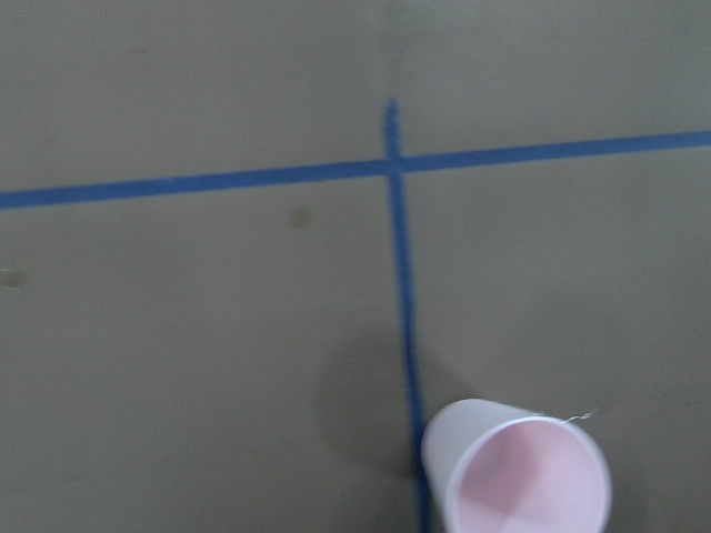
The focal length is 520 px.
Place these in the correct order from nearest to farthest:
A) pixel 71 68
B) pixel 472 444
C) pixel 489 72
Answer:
pixel 472 444 < pixel 71 68 < pixel 489 72

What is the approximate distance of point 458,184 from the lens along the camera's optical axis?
325 mm

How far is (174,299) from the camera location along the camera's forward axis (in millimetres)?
300

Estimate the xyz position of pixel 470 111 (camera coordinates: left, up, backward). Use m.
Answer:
(-0.073, 0.100, -0.328)

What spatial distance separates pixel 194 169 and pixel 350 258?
0.346 ft

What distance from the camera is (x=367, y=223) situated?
12.46 inches

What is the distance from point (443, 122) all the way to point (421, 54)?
0.045 m

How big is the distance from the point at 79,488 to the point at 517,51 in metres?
0.373

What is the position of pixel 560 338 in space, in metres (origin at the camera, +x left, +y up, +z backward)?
(-0.131, -0.044, -0.332)

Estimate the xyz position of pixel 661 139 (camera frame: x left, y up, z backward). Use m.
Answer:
(-0.205, 0.088, -0.346)

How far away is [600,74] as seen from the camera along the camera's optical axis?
0.341 metres

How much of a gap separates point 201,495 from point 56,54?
0.876 ft

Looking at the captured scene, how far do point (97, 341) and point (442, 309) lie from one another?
0.667ft

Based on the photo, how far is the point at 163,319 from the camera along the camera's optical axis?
11.76 inches

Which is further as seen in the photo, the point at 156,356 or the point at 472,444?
the point at 156,356

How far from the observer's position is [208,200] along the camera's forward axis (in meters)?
0.304

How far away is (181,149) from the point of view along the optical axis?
0.302 metres

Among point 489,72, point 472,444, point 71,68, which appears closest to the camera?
point 472,444

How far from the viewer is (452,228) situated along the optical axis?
32.4cm

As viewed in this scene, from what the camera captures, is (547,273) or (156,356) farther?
(547,273)

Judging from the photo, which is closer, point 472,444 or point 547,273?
point 472,444

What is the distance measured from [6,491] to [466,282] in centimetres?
29.0

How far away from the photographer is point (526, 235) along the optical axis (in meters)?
0.331
